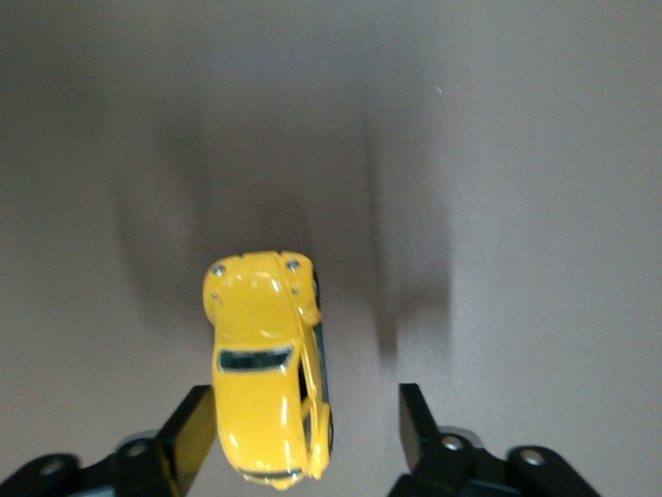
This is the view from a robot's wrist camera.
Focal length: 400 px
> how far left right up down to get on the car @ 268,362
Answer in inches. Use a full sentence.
The lateral and vertical move bringing the gripper in line with the car @ 268,362 is 0.5 inches left and 0.9 inches up.
